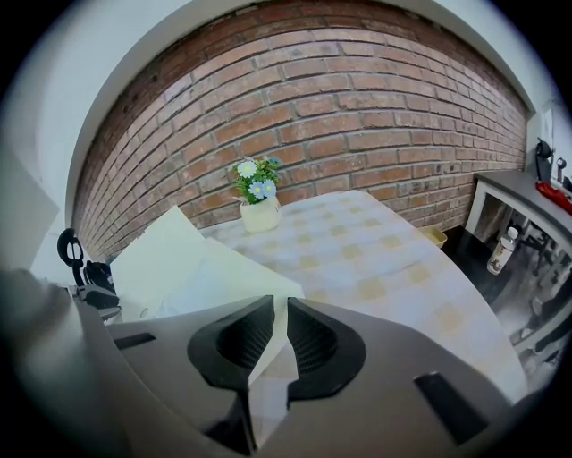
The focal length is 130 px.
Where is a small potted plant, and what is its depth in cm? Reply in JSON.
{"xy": [256, 180], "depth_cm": 28.3}
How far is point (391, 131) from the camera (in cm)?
29.6
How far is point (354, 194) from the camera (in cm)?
37.2
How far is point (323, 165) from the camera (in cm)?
37.0
